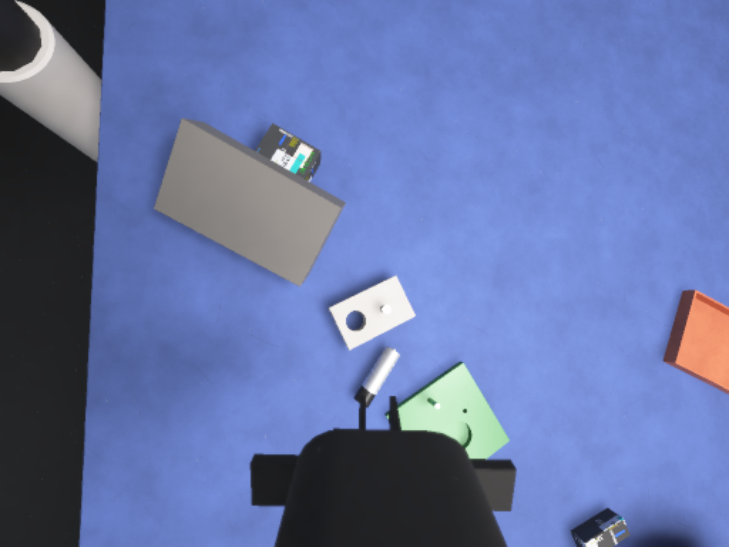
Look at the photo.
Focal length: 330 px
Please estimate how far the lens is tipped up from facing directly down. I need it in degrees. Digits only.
11
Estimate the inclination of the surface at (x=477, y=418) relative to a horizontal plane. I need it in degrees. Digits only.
0
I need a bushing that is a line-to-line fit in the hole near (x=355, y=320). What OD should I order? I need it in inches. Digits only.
0.9
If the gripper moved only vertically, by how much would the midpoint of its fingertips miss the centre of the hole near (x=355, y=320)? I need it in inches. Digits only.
1.6
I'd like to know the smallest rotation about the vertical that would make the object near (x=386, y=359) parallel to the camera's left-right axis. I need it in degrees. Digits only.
56
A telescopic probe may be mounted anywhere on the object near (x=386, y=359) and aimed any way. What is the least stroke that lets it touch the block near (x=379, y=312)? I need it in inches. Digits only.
0.6
